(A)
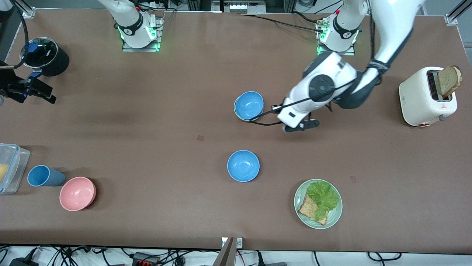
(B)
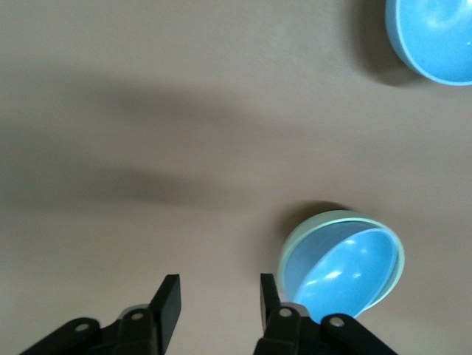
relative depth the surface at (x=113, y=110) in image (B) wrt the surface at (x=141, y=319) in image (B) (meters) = 0.171
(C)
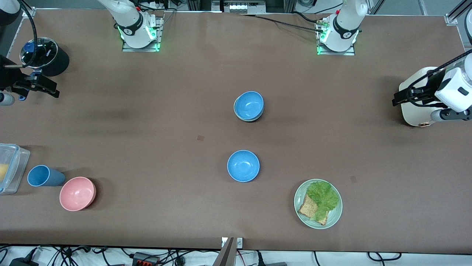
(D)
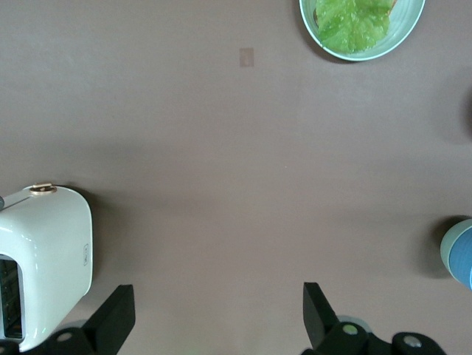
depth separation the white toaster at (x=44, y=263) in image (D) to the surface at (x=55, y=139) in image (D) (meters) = 0.100
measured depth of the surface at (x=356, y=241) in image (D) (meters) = 0.564
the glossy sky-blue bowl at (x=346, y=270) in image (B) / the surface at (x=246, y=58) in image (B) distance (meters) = 0.263
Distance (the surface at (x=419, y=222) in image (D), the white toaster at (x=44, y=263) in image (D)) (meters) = 0.652
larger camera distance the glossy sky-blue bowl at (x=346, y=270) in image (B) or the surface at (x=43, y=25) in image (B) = glossy sky-blue bowl at (x=346, y=270) in image (B)
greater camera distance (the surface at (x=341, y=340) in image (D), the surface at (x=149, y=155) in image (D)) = surface at (x=149, y=155) in image (D)
